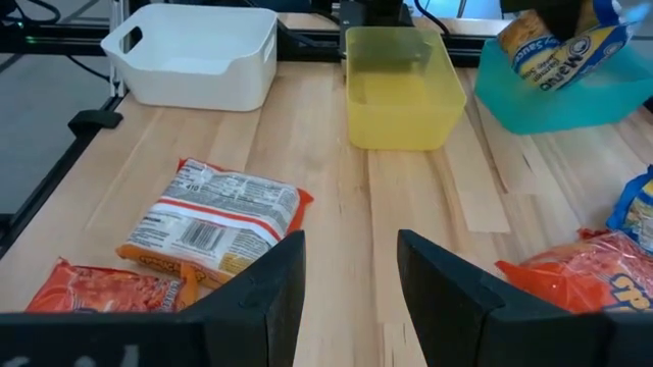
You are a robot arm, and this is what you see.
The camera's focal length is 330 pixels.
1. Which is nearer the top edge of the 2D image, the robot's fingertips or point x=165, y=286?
the robot's fingertips
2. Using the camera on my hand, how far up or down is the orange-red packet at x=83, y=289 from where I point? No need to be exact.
0.09 metres down
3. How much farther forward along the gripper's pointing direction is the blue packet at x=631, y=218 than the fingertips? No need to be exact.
~0.17 metres
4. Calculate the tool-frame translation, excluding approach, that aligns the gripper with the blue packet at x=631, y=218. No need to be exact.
0.27 metres to the right and 0.08 metres down
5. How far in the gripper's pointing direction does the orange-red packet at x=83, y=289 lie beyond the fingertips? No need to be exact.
~0.10 metres
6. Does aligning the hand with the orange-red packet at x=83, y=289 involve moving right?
nope
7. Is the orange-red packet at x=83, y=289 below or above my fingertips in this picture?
below
